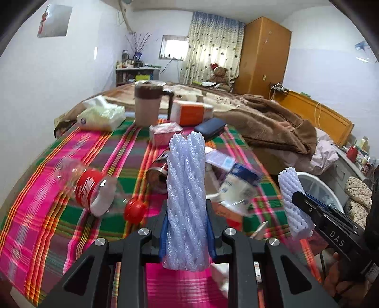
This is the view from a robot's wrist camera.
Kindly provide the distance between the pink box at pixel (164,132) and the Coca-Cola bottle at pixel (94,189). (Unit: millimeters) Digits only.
215
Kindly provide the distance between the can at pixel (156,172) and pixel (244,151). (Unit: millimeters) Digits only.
273
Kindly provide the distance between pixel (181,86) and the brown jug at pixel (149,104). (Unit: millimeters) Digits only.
1456
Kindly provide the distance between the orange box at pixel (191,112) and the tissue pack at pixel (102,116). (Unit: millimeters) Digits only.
267
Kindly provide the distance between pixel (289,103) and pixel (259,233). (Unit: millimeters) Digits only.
2008
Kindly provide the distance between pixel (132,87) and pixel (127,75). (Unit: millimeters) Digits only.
1308
